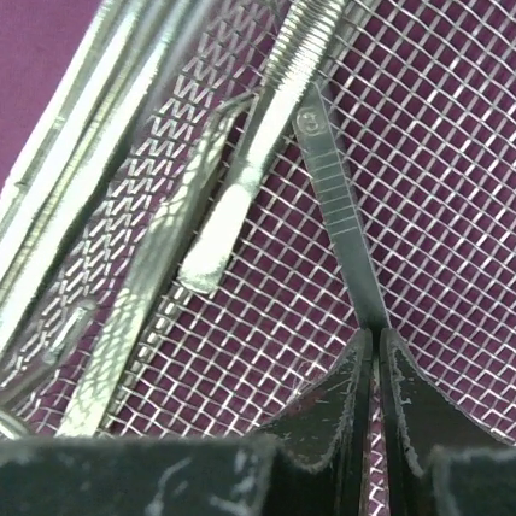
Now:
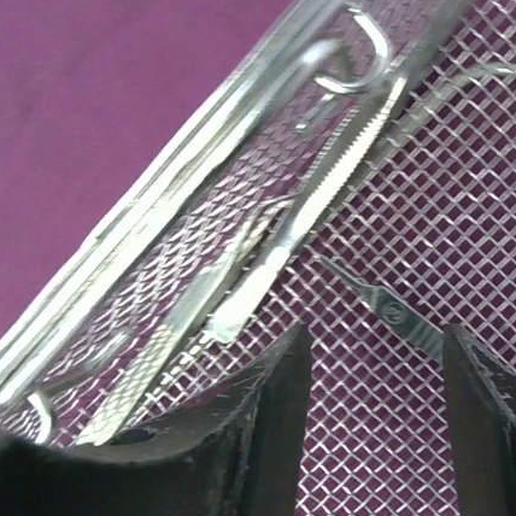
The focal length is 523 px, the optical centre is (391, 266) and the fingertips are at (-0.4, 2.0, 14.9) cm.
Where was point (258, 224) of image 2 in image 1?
[215, 142]
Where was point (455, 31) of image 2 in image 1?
out of view
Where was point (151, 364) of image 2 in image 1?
[122, 338]
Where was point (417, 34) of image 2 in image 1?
out of view
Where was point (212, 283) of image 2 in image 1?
[173, 228]
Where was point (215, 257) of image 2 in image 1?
[170, 193]
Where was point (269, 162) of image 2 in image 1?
[217, 51]
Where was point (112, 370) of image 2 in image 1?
[75, 355]
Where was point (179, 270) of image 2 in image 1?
[129, 217]
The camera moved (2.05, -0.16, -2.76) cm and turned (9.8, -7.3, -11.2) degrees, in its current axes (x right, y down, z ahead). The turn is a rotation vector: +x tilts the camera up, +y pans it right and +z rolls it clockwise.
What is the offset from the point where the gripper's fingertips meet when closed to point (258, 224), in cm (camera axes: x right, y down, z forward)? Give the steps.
In image 1: (215, 142)
Lens distortion: small
Corrected for the turn = (215, 142) rotated by (-9.8, 7.3, 11.2) degrees = (307, 212)
Disparity in x = 307 − 258 = 49 px
Pixels from centre = 307 − 391 = -84 px
Depth = (focal length × move right − pixels from centre × move ahead) / disparity = (523 × 2.05 − (-84) × (-2.76)) / 49 = (1072.15 − 231.84) / 49 = 840.31 / 49 = 17.1 cm
Right of the camera = (x − centre x) × depth / focal length = (258 − 391) × 17.1 / 523 = -4.3 cm
Down from the camera = (y − centre y) × depth / focal length = (224 − 266) × 17.1 / 523 = -1.4 cm
From the fingertips = (right, down, depth) − fingertips = (-4.3, -1.4, 17.1) − (-0.4, 2.0, 14.9) = (-3.9, -3.4, 2.2) cm
Between the fingers? no
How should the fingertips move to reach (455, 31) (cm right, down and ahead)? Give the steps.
In image 1: out of view, so can't triangulate
Depth ≈ 16.7 cm
Right of the camera = (x − centre x) × depth / focal length = (455 − 391) × 16.7 / 523 = 2.0 cm
Down from the camera = (y − centre y) × depth / focal length = (31 − 266) × 16.7 / 523 = -7.5 cm
From the fingertips = (right, down, depth) − fingertips = (2.0, -7.5, 16.7) − (-0.4, 2.0, 14.9) = (2.4, -9.5, 1.8) cm
Between the fingers? no
